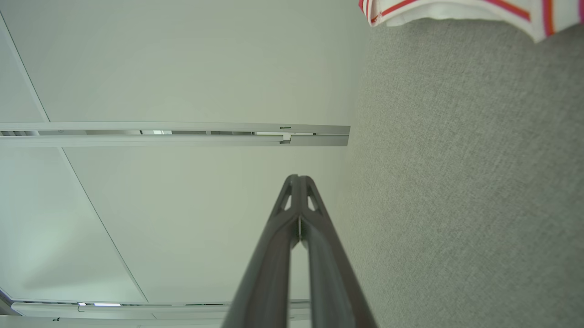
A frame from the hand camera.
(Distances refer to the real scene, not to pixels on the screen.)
What's the spatial distance between pixel [522, 137] and pixel [525, 309]?
=> about 9.6 cm
Tell me how far into the scene pixel [533, 316] sits, measured from the camera.
=> about 11.2 cm
How far is pixel [522, 137] from me, looking through this camera?
=> about 12.0 cm
distance pixel [512, 110] and pixel [533, 316]
=> about 11.4 cm
Report the depth value at pixel [530, 99].
=> about 11.6 cm
